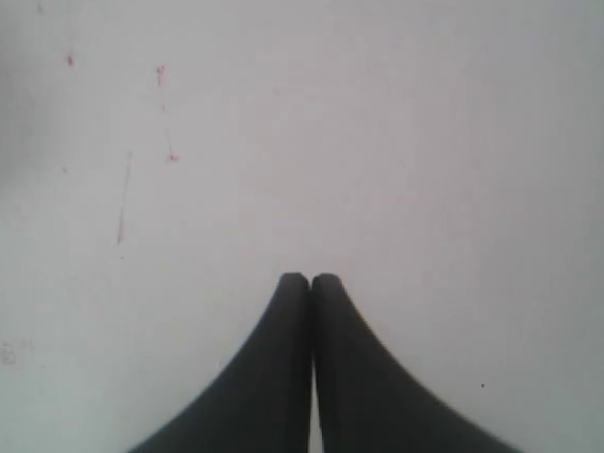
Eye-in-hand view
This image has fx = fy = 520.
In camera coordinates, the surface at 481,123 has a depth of twenty-three centimetres.
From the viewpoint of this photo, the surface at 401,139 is twenty-three centimetres away.
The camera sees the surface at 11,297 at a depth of twenty-five centimetres.
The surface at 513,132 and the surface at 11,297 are twenty-four centimetres apart.
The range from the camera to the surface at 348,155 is twenty-three centimetres.
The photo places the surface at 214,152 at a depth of twenty-four centimetres.
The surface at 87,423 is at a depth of twenty-six centimetres.
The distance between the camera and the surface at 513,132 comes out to twenty-three centimetres.
